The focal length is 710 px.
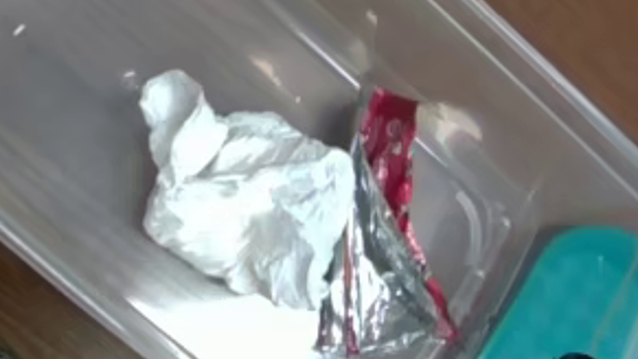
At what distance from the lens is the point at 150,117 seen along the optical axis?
301 mm

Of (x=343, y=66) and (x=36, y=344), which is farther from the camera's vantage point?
(x=343, y=66)

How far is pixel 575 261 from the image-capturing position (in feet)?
1.383

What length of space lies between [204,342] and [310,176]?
0.094 meters

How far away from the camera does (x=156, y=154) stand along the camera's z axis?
29.8 centimetres

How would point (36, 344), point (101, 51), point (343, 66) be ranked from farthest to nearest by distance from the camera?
point (343, 66), point (101, 51), point (36, 344)

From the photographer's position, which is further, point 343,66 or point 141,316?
point 343,66

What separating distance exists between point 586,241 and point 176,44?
0.246m

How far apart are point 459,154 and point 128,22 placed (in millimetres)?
187

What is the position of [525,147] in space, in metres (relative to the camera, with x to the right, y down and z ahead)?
(0.096, -0.016, 0.359)

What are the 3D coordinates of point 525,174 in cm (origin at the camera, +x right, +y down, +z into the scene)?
(10.1, -0.4, 38.0)

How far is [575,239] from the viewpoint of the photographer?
16.25 inches

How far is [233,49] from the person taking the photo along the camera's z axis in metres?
0.358

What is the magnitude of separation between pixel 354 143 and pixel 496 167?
0.290 feet

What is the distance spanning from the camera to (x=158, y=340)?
0.330m

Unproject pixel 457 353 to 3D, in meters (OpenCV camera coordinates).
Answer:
(0.068, 0.089, 0.387)

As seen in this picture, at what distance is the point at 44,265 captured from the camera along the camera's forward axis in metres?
0.307

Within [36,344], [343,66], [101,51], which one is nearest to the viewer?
[36,344]

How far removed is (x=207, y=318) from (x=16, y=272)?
0.091 meters

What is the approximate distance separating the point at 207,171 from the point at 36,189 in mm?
81

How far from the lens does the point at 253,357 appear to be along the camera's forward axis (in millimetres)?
346

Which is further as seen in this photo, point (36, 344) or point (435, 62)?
point (435, 62)

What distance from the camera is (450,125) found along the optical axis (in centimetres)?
38.6
